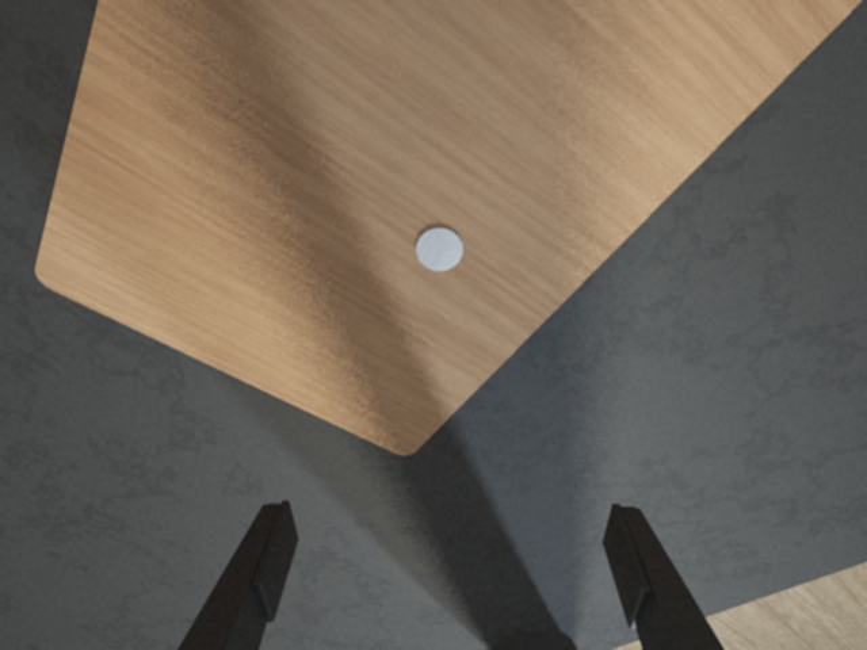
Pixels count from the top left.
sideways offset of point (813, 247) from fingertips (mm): right: 188
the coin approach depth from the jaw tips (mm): 157
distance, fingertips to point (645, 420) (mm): 241
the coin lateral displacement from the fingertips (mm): left: 5
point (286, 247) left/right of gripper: left
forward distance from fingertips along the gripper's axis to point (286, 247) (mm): 159
